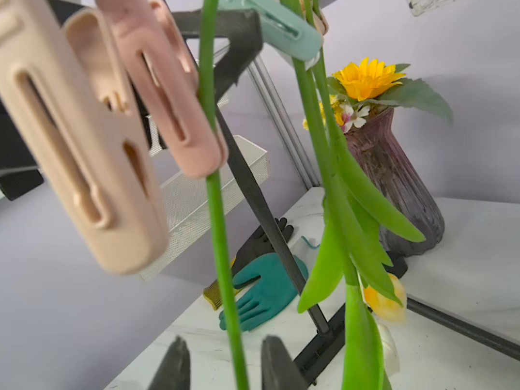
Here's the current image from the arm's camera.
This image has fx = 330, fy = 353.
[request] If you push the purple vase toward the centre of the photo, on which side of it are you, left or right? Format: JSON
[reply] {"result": "right"}
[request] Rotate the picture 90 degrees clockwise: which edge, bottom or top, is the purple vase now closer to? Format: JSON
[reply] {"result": "bottom"}
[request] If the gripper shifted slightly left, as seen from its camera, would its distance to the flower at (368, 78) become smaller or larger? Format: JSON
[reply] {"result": "larger"}
